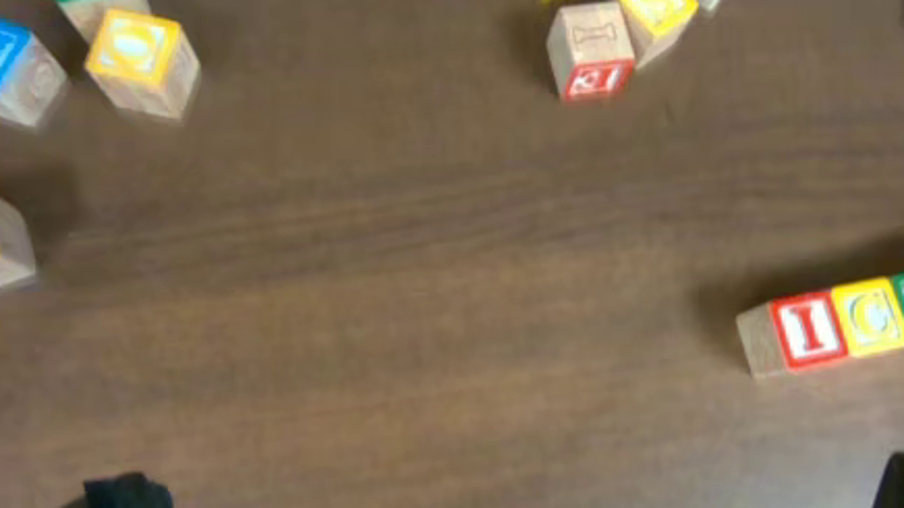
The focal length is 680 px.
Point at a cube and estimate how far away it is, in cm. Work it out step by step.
Position in the image: (142, 63)
Opposite edges: (132, 110), (155, 18)
Apparent size = √((155 - 132)² + (110 - 18)²) = 95 px
Actual size ≈ 4.1 cm
Distance from the camera = focal length × actual size / apparent size = 680 × 4.1 / 95 = 29.3 cm
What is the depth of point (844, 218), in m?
0.33
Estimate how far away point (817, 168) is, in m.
0.34
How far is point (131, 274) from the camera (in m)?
0.28
